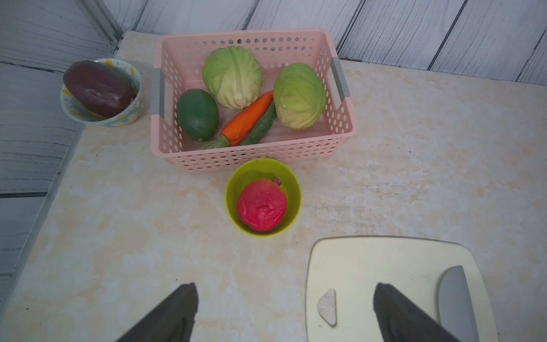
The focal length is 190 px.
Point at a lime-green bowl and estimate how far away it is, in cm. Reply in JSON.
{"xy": [259, 169], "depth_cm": 30.3}
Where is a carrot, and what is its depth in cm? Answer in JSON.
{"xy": [238, 127], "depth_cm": 32.3}
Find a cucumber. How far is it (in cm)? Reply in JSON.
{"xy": [265, 122], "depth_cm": 34.2}
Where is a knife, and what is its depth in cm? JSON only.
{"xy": [456, 314], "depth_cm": 28.9}
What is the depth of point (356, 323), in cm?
27.6
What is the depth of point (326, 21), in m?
0.390
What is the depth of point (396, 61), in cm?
44.7
